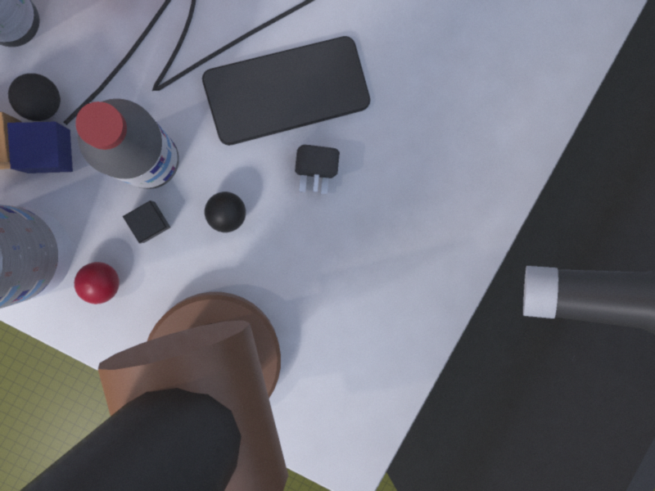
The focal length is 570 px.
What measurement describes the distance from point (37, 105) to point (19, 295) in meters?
0.174

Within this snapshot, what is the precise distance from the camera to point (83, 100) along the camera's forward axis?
1.790 feet

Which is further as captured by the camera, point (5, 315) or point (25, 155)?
point (5, 315)

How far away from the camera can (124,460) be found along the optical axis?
238mm

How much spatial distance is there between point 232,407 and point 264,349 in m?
0.204

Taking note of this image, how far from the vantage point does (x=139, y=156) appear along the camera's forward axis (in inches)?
16.57

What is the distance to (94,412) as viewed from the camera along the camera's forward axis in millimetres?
1149

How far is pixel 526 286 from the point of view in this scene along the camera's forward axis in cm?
33.1

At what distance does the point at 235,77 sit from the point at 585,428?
459mm

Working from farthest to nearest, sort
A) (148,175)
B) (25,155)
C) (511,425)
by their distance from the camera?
(511,425)
(25,155)
(148,175)

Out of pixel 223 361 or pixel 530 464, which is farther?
pixel 530 464

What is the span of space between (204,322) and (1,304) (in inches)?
6.65

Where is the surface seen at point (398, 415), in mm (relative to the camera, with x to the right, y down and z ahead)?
(75, 179, 596)

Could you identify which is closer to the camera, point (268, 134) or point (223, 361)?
point (223, 361)

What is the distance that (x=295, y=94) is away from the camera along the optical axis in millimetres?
564

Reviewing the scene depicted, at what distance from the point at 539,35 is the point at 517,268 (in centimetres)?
30.9

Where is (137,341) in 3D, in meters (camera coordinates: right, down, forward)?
(-0.188, 0.095, 0.558)

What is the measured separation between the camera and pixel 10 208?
1.539 feet

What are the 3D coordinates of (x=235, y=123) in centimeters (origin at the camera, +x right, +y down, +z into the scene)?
(-9.1, -12.0, 55.7)

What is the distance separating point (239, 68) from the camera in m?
0.556

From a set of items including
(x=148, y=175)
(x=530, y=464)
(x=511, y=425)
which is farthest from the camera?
(x=511, y=425)

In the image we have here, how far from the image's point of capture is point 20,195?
1.772 ft

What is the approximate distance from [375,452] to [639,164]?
1.422ft
